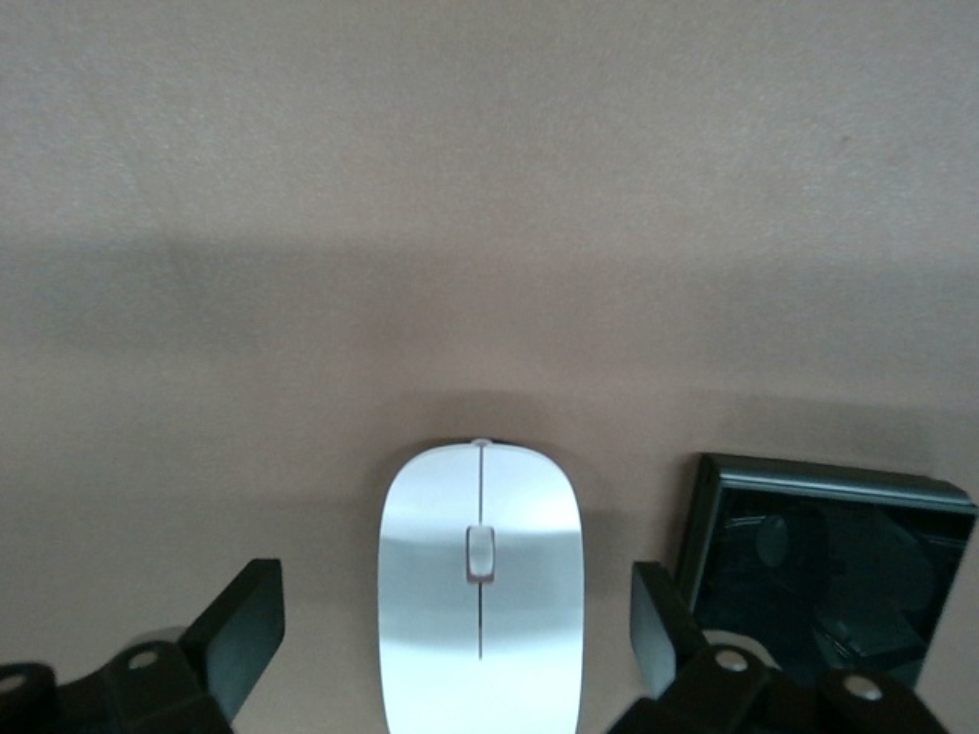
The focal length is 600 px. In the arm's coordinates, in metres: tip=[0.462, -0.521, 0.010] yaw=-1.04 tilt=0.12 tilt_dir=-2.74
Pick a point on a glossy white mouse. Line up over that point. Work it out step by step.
Glossy white mouse: at (482, 587)
Going straight down, the gripper lands at: (457, 597)
Offset right in the picture ≈ 0.008 m
Offset up in the picture ≈ 0.007 m
Picture right, in the arm's axes = (cos(yaw), sin(yaw)) = (cos(-1.04), sin(-1.04)) = (0.506, -0.862)
Picture up, in the arm's axes = (-sin(yaw), cos(yaw)) = (0.862, 0.506)
Move = offset right · picture right + offset up · picture up = 0.008 · (0.506, -0.862) + 0.007 · (0.862, 0.506) = (0.010, -0.003) m
Goal = tip + move = (0.462, -0.521) + (0.010, -0.003) = (0.472, -0.524) m
Distance to move = √(0.010² + (-0.003)²) = 0.010 m
Lined up before moving (within 0.02 m)? 0.010 < 0.02, so yes
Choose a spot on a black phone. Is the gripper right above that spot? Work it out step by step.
Black phone: at (826, 565)
Going straight down, the gripper lands at: (457, 597)
Offset right in the picture ≈ 0.101 m
Offset up in the picture ≈ 0.009 m
Picture right, in the arm's axes = (cos(yaw), sin(yaw)) = (cos(-1.04), sin(-1.04)) = (0.506, -0.862)
Picture up, in the arm's axes = (-sin(yaw), cos(yaw)) = (0.862, 0.506)
Move = offset right · picture right + offset up · picture up = 0.101 · (0.506, -0.862) + 0.009 · (0.862, 0.506) = (0.059, -0.083) m
Goal = tip + move = (0.462, -0.521) + (0.059, -0.083) = (0.521, -0.604) m
Distance to move = √(0.059² + (-0.083)²) = 0.102 m
Lined up (within 0.02 m)? 0.102 ≥ 0.02, so no
